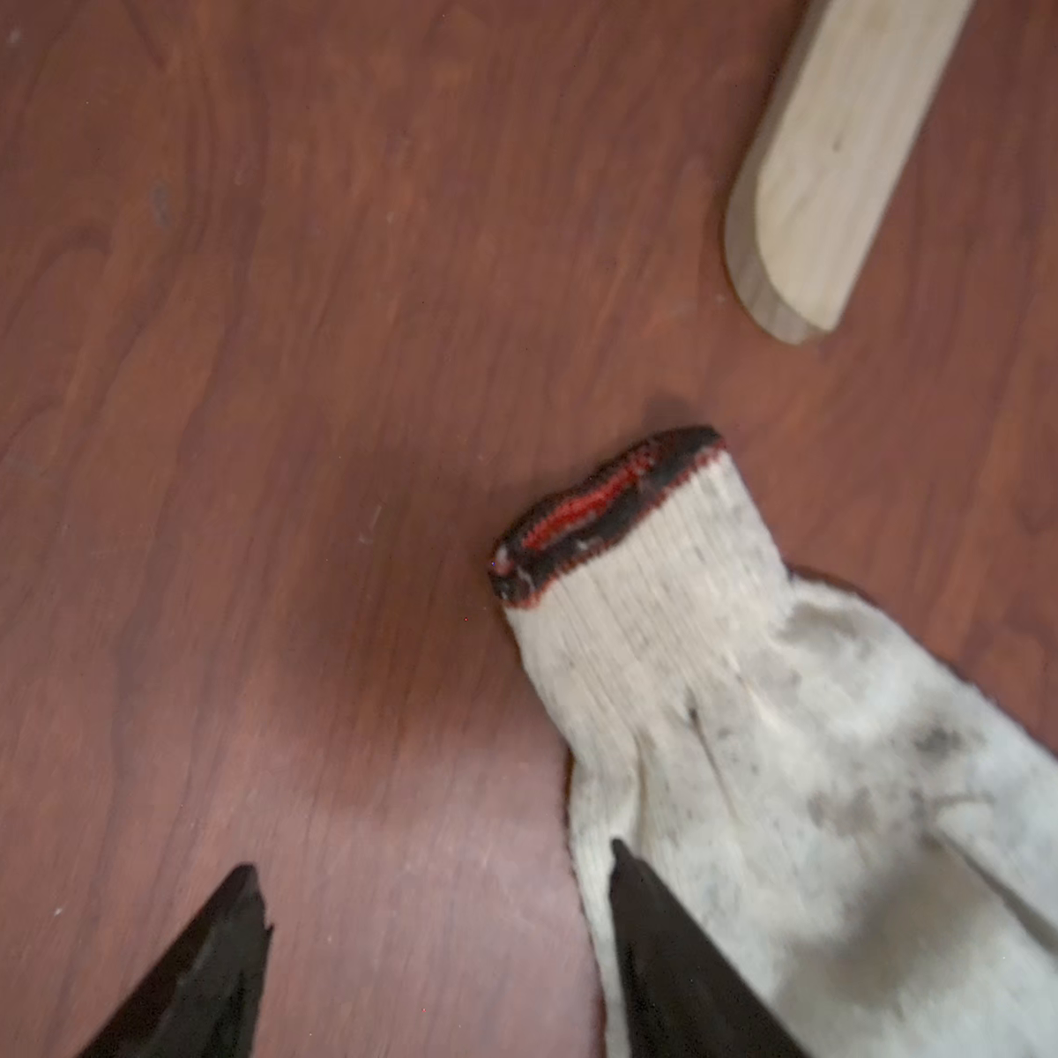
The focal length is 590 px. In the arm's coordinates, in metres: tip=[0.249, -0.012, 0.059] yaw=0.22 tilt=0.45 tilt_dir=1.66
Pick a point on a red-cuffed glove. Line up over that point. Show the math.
Red-cuffed glove: at (802, 761)
Going straight down, the gripper lands at: (433, 760)
Gap right in the image ≈ 0.087 m
Gap up in the image ≈ 0.001 m
Image right, in the arm's axes = (cos(yaw), sin(yaw)) = (cos(0.22), sin(0.22)) = (0.976, 0.218)
Image up, in the arm's axes = (-sin(yaw), cos(yaw)) = (-0.218, 0.976)
Move = gap right * image right + gap up * image up = 0.087 * (0.976, 0.218) + 0.001 * (-0.218, 0.976) = (0.085, 0.020) m
Goal = tip + move = (0.249, -0.012) + (0.085, 0.020) = (0.334, 0.008) m
Distance to move = sqrt(0.085^2 + 0.020^2) = 0.087 m
Lined up to begin with (within 0.02 m)? 0.087 >= 0.02, so no
